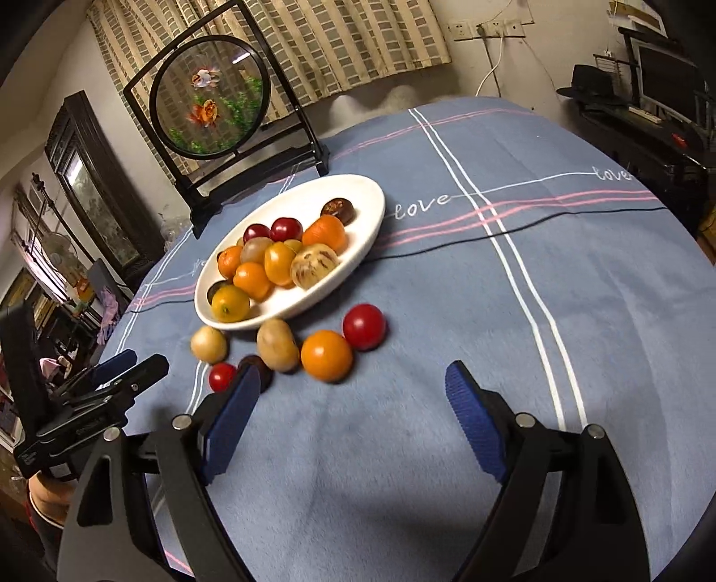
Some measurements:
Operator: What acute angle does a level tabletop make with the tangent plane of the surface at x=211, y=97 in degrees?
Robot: 90
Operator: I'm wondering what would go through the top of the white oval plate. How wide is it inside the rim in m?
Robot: 0.247
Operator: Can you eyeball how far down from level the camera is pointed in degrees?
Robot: 43
